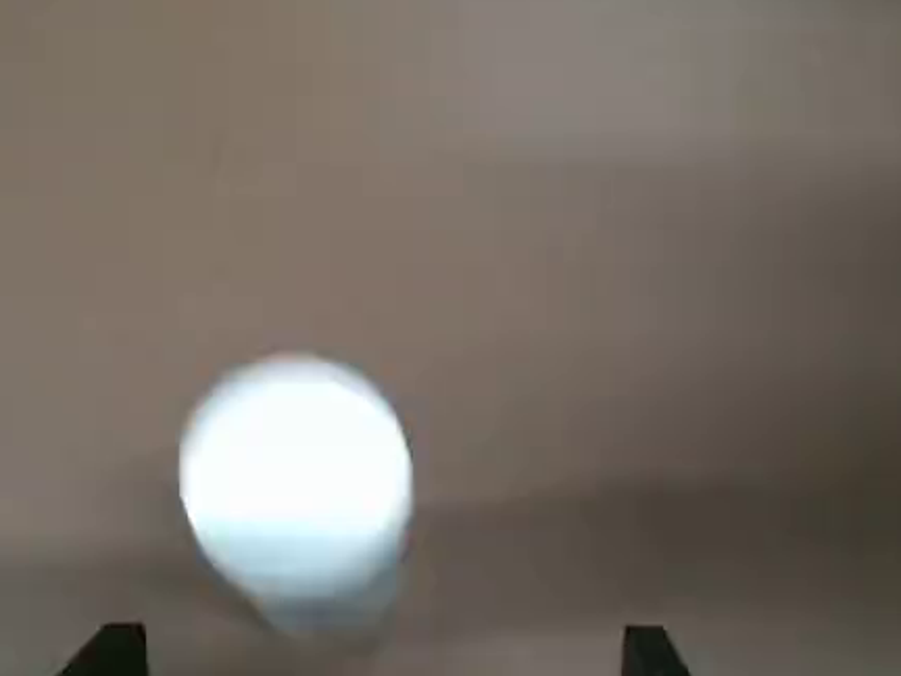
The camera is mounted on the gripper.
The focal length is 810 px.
### How far off is the upright oil pot seen at <295, 476> from whoever took this picture?
1. 10.6 cm 2. 21.3 cm
2

### Where is the upright oil pot seen at <295, 476> left-right relative to the gripper fingers, and how far?
1. 2.9 cm to the right 2. 2.9 cm to the left
2

### Vertically, in the tool's frame, how far is it from the tool tip's line to the upright oil pot seen at <295, 476>?
1.6 cm up

